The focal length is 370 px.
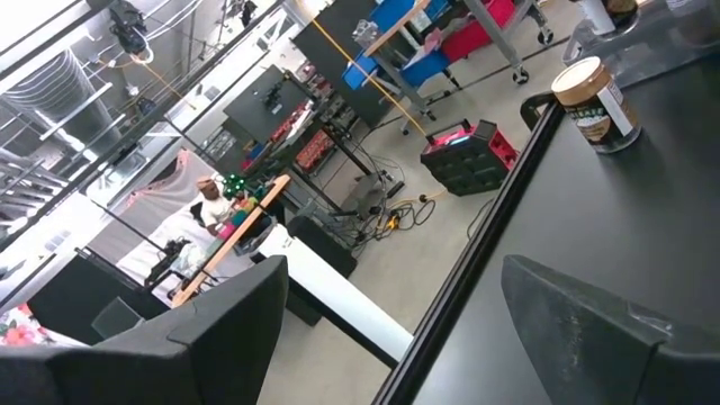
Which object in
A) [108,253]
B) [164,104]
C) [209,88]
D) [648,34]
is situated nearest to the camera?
[648,34]

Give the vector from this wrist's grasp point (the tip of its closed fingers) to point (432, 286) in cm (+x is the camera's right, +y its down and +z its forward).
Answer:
(36.9, 42.2, 188.7)

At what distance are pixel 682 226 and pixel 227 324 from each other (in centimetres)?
42.0

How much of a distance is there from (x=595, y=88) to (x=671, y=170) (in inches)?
4.72

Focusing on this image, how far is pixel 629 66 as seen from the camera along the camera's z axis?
0.517m

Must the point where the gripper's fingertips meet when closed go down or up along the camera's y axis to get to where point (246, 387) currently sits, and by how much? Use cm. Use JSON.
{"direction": "down", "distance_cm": 2.0}

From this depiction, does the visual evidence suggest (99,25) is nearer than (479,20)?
No

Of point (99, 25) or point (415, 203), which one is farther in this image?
point (99, 25)

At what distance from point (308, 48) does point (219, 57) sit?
1131 millimetres

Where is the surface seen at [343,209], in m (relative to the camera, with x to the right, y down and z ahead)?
(-0.186, 0.038, 3.465)

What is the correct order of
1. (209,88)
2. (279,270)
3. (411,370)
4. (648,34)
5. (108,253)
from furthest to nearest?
(209,88)
(108,253)
(648,34)
(411,370)
(279,270)

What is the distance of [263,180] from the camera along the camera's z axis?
3.167 meters

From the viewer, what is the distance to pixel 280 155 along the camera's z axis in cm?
319.3

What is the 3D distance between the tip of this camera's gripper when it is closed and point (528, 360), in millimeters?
321

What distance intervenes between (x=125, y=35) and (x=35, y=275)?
7.687 feet

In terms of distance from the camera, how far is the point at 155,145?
11.780 feet

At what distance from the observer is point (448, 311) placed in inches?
18.94

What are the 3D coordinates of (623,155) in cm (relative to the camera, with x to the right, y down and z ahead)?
(32.5, -6.2, 45.0)

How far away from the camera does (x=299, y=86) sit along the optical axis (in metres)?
3.169

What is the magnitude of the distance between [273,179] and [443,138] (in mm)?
1592

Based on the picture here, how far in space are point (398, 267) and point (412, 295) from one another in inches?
13.14

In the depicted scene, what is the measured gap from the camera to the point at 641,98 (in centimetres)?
49.7

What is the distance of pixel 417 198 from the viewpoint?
113.11 inches

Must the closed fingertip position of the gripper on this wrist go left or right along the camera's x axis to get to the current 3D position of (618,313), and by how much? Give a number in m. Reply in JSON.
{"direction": "right", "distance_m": 0.038}

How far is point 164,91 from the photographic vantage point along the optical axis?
3.894 m

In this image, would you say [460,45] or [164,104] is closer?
[460,45]

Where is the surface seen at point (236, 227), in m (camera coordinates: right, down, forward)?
(-0.939, 0.163, 2.706)
